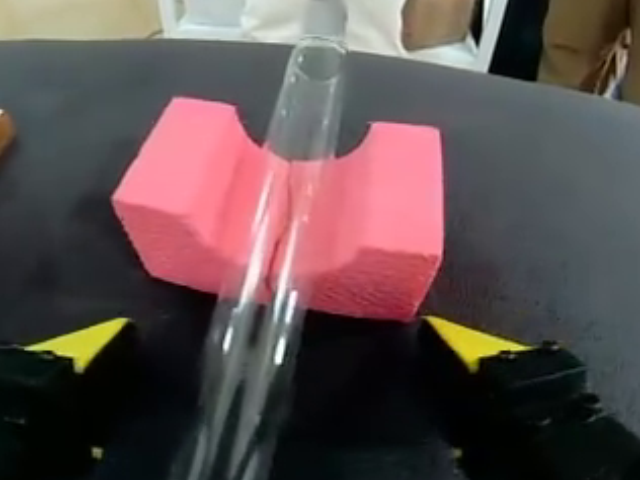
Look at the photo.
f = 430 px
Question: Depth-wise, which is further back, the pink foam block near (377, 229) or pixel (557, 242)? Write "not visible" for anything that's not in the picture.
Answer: pixel (557, 242)

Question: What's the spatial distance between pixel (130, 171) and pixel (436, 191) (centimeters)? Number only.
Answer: 7.7

